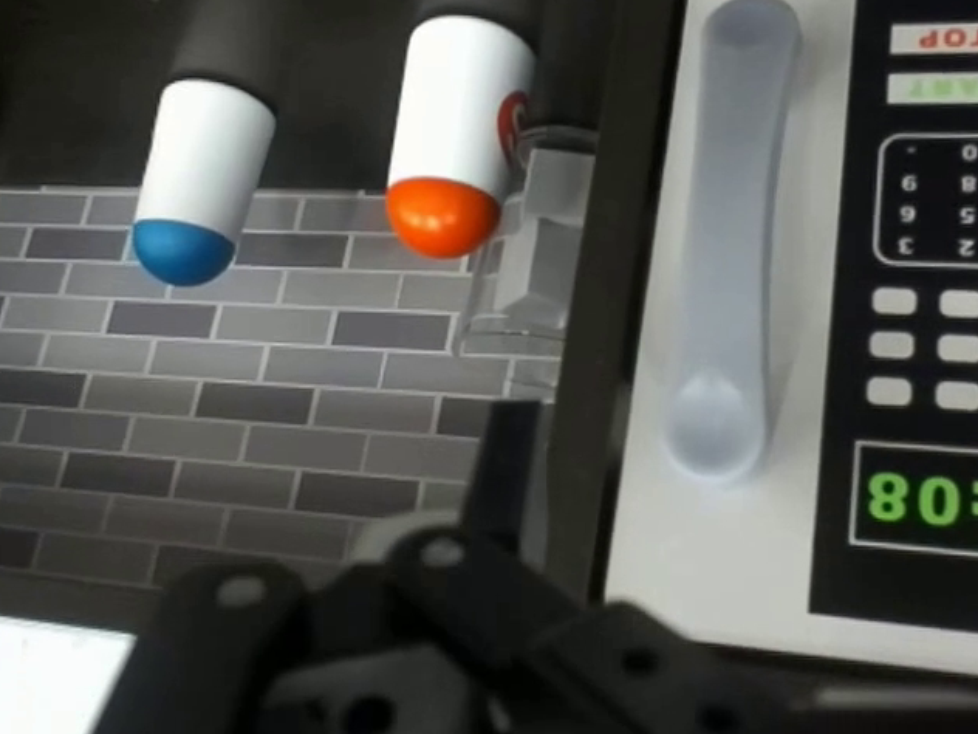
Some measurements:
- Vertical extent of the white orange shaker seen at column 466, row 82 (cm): 5.6
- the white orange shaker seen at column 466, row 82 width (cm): 2.8
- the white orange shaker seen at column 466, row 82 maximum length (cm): 6.1
